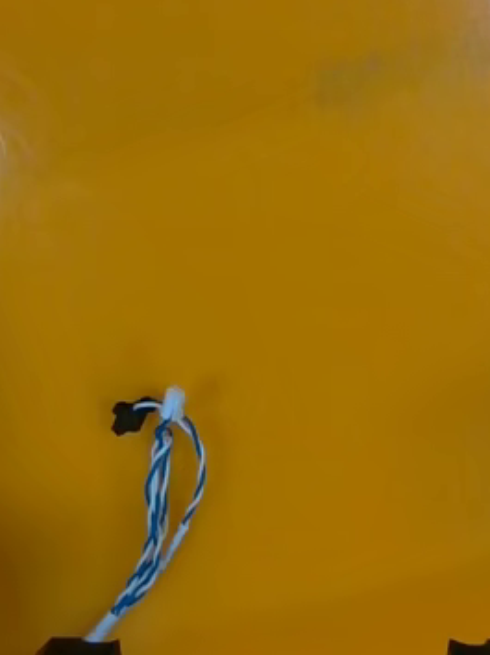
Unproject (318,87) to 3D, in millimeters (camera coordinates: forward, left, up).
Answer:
(196, -20, 65)

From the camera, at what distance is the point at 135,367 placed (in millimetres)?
216

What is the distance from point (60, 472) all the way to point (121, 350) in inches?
1.69

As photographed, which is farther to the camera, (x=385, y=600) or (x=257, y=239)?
(x=385, y=600)

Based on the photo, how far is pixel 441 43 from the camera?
19.2 centimetres

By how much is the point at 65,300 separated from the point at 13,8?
0.079 metres

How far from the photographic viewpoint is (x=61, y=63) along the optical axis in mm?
196

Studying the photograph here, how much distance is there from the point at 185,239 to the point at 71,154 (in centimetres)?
3.9

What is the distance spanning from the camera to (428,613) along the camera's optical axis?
23.4 centimetres

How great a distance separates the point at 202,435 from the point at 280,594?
59mm

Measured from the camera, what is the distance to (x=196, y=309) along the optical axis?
0.211 meters

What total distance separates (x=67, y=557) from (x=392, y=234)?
0.140m

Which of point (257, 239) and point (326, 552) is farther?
point (326, 552)

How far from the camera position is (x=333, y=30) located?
0.192m

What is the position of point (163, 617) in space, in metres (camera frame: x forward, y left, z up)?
(0.236, 0.026, -0.092)

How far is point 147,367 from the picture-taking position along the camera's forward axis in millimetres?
216

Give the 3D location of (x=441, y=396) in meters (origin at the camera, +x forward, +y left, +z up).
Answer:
(0.216, -0.059, -0.021)

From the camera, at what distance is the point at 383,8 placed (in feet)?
0.625

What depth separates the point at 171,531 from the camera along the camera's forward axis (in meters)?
0.228

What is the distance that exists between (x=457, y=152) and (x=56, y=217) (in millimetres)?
113
